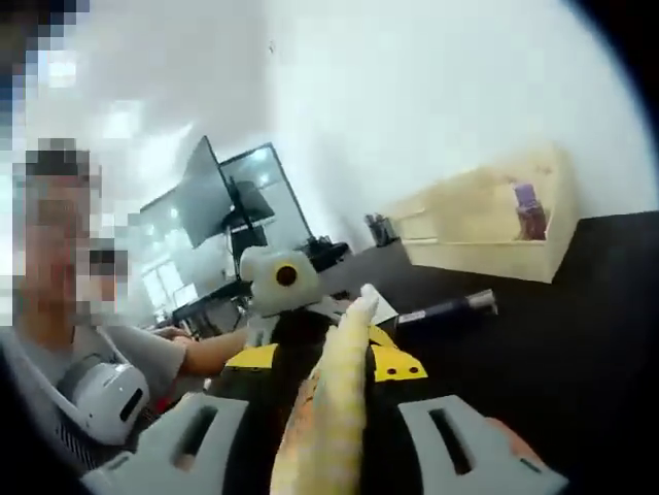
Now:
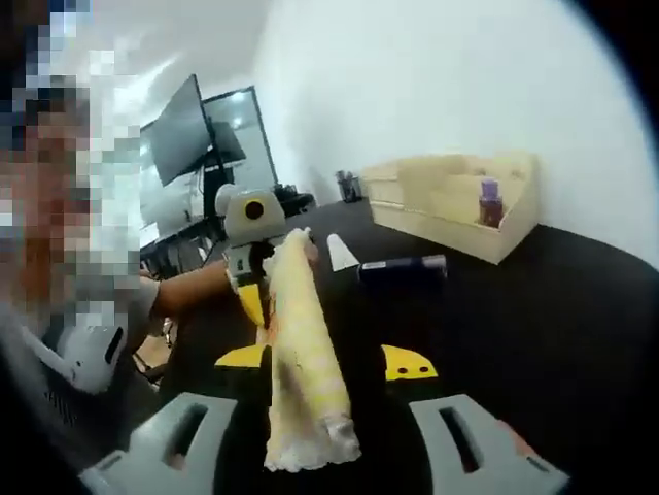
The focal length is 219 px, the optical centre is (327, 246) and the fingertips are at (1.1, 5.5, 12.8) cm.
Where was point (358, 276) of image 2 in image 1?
[395, 332]
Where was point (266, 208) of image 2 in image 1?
[298, 271]
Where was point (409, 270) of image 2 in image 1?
[453, 315]
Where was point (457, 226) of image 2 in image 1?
[498, 248]
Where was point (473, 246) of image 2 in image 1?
[520, 269]
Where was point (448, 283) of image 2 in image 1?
[500, 319]
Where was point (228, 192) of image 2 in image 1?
[252, 256]
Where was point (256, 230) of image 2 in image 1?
[289, 298]
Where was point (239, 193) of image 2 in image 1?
[264, 257]
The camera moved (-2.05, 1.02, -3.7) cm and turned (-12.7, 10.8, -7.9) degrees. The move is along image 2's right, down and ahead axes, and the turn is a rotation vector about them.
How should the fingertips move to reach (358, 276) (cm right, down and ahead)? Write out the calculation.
In image 1: (395, 332)
Lens distortion: too large to triangulate
Depth by eye ≈ 29.3 cm
Right of the camera ≈ 4.3 cm
Down from the camera ≈ 4.1 cm
Offset = (right, down, depth) - fingertips = (4.3, 4.1, 29.3) - (1.1, 5.5, 12.8) = (3.2, -1.4, 16.5) cm
Is that point where the fingertips would close? no
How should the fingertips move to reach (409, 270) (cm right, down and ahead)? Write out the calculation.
In image 1: (453, 315)
Lens distortion: too large to triangulate
Depth by eye ≈ 26.3 cm
Right of the camera ≈ 10.5 cm
Down from the camera ≈ 3.1 cm
Offset = (right, down, depth) - fingertips = (10.5, 3.1, 26.3) - (1.1, 5.5, 12.8) = (9.4, -2.4, 13.5) cm
Is that point where the fingertips would close? no
